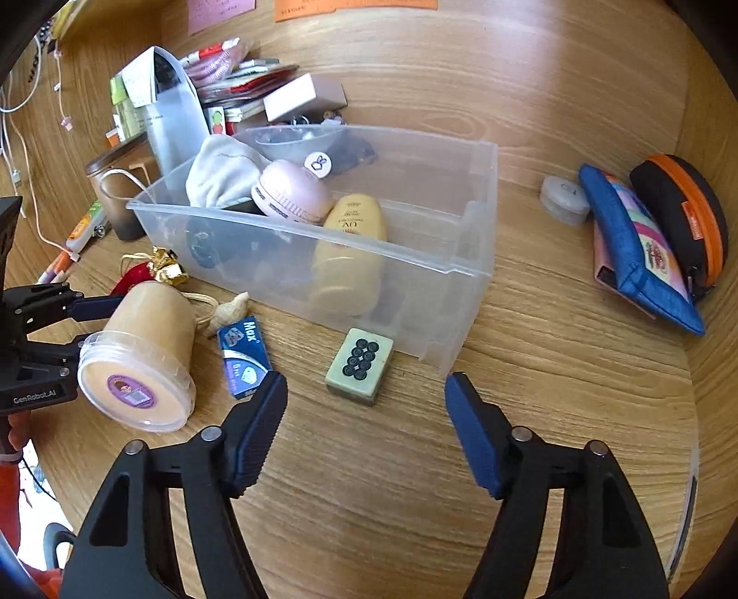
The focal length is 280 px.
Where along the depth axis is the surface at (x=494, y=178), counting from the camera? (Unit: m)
0.137 m.
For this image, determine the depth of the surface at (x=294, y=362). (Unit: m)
About 0.156 m.
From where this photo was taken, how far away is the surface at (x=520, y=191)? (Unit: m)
Roughly 0.286 m.
